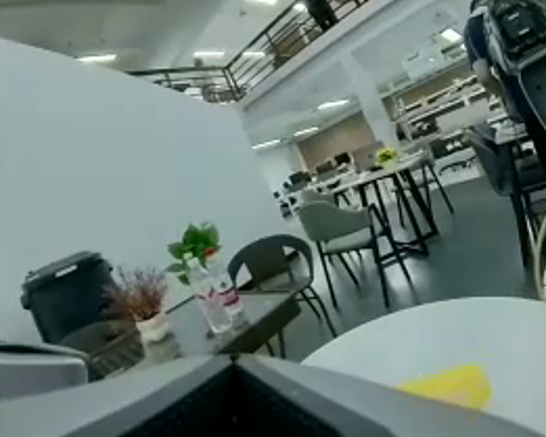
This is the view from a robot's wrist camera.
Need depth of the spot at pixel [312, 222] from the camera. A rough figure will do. 2.08 metres or so.
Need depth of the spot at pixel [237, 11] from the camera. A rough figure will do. 5.42 metres or so.
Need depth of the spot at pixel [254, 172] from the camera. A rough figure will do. 3.94 metres or so.
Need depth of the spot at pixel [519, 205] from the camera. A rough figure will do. 1.61 metres or so.
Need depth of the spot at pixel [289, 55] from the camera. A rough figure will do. 5.08 metres or so.
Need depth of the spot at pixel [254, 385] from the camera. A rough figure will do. 0.09 metres or so.
